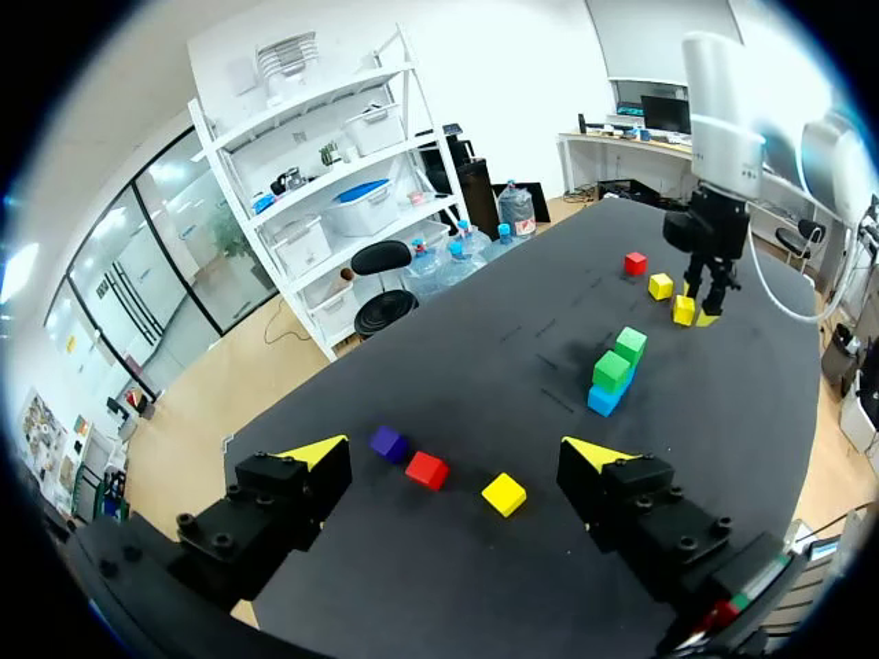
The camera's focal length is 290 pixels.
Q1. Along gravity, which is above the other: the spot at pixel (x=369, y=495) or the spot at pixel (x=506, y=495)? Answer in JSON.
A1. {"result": "spot at pixel (x=506, y=495)"}

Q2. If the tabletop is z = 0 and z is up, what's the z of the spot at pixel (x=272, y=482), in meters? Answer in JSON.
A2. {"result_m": 0.243}

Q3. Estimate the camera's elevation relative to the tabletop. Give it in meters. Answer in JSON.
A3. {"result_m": 0.299}

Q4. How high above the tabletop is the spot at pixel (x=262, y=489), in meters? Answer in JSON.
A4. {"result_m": 0.242}

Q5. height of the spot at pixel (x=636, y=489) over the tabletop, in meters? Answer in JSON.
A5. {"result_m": 0.217}

